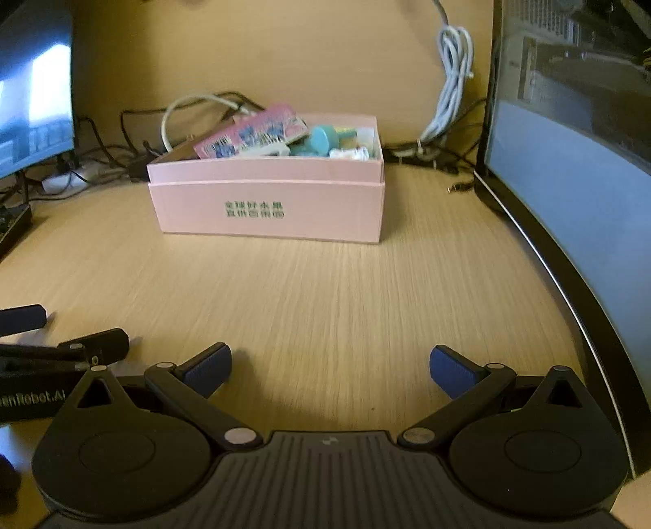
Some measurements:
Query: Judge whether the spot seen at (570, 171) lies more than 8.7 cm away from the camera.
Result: yes
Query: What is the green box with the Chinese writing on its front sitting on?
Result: The box is pink, and it's on a wooden desk.
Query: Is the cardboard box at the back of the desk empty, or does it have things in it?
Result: It has several items in it, some sticking up above the rim.
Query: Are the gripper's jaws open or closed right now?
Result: The gripper is open, with its two fingers spread well apart.
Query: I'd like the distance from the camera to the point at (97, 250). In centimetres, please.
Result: 24.0 cm
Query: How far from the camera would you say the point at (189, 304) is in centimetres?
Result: 18.7 cm
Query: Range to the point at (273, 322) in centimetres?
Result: 17.7 cm
